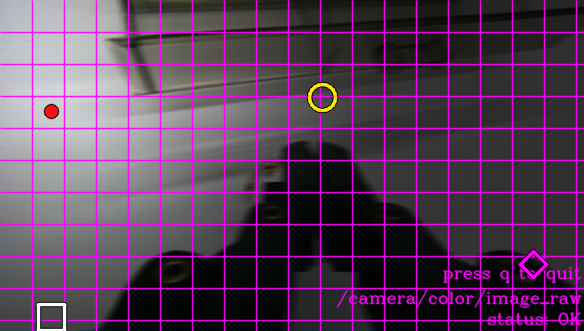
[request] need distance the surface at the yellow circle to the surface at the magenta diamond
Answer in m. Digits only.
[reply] 0.130
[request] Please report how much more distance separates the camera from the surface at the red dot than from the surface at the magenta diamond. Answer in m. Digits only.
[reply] 0.077
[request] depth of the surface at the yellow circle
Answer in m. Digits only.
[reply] 0.171
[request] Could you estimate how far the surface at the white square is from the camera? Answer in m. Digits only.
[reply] 0.108
